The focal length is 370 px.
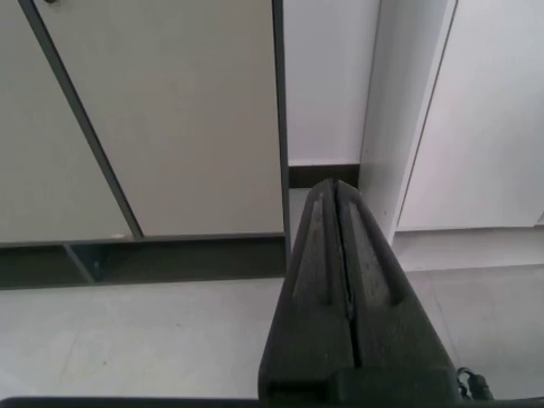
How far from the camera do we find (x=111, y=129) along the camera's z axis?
1.788ft

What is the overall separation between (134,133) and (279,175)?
22.3 cm

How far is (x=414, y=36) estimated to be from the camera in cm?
53.4

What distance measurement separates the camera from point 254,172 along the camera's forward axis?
0.599 metres

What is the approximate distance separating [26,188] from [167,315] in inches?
13.28

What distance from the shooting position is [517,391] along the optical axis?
611 mm

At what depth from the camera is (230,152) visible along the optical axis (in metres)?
0.572

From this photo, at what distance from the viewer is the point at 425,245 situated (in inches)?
30.63

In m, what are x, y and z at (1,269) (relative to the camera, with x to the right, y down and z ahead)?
(-0.576, 0.140, 0.836)

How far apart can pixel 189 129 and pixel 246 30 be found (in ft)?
0.535

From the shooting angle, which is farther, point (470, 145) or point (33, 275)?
point (33, 275)

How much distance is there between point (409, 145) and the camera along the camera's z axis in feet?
1.882

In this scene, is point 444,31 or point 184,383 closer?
point 444,31

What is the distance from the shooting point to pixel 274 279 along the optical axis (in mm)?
807

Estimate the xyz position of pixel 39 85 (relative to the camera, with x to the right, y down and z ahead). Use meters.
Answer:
(-0.297, -0.152, 0.501)

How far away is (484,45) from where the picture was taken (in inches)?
17.84

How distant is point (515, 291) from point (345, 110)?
0.543 metres

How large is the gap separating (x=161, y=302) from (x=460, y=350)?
1.957 ft

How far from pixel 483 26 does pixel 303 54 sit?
389 millimetres

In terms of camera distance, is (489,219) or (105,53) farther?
(489,219)

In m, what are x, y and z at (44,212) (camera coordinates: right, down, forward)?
(-0.384, 0.015, 0.660)
